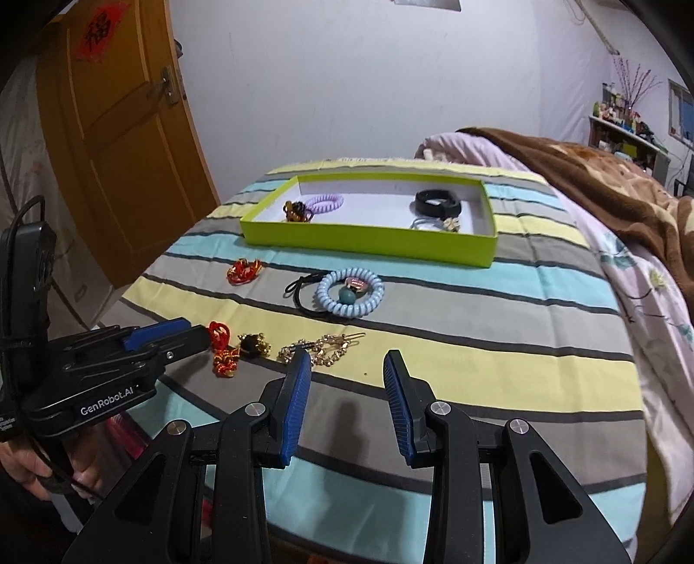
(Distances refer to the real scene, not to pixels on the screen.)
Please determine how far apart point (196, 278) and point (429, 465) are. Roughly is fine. about 30cm
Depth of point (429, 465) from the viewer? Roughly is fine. about 7cm
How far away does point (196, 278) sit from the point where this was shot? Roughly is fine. about 28cm
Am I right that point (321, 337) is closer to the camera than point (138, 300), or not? yes
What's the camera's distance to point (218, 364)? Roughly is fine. about 18cm
